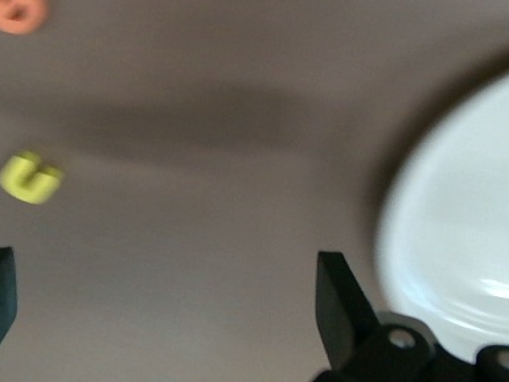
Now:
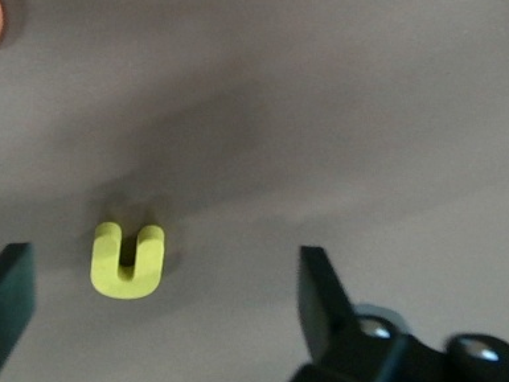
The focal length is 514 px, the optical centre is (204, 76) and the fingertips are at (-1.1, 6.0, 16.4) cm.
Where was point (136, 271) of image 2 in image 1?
[32, 186]
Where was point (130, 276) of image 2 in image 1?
[27, 187]
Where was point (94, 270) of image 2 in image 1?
[3, 172]
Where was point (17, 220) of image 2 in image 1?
out of view
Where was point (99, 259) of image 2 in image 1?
[10, 168]
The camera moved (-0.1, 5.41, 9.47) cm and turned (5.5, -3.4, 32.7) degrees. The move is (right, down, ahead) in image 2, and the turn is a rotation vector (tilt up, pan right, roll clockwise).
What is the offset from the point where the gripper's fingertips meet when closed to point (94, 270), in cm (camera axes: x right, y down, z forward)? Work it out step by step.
Match in image 1: (3, 172)
Lens distortion: small
Without the rotation = (3, 172) rotated by (-5.5, 3.4, -32.7) degrees = (128, 307)
Shift in y = 307 - 270 = 37 px
Pixels from centre = 307 - 76 = 231 px
Depth = (focal length * move down - pixels from centre * move ahead) / shift = (514 * 5.41 - 231 * 9.47) / 37 = (2780.74 - 2187.57) / 37 = 593.17 / 37 = 16.0 cm
Right of the camera = (x - centre x) * depth / focal length = (94 - 204) * 16.0 / 514 = -3.4 cm
Down from the camera = (y - centre y) * depth / focal length = (270 - 76) * 16.0 / 514 = 6.0 cm
Offset = (right, down, depth) - fingertips = (-3.4, 6.0, 16.0) - (-1.1, 6.0, 16.4) = (-2.3, 0.0, -0.4) cm
Between the fingers? maybe
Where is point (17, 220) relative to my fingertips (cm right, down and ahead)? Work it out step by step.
Match in image 1: out of view, so can't triangulate
Depth by eye: about 16.8 cm
Right of the camera = (x - centre x) * depth / focal length = (17 - 204) * 16.8 / 514 = -6.1 cm
Down from the camera = (y - centre y) * depth / focal length = (220 - 76) * 16.8 / 514 = 4.7 cm
Offset = (right, down, depth) - fingertips = (-6.1, 4.7, 16.8) - (-1.1, 6.0, 16.4) = (-5.0, -1.3, 0.4) cm
Between the fingers? no
